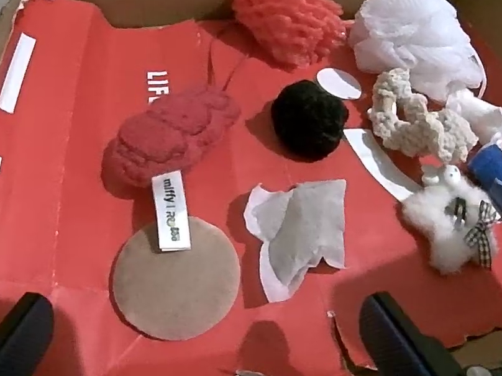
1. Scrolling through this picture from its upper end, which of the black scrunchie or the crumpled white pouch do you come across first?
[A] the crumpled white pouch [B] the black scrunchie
B
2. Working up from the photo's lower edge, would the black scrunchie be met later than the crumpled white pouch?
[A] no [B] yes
B
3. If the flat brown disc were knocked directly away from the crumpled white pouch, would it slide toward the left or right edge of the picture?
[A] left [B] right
A
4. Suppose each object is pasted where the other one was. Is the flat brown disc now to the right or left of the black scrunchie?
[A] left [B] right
B
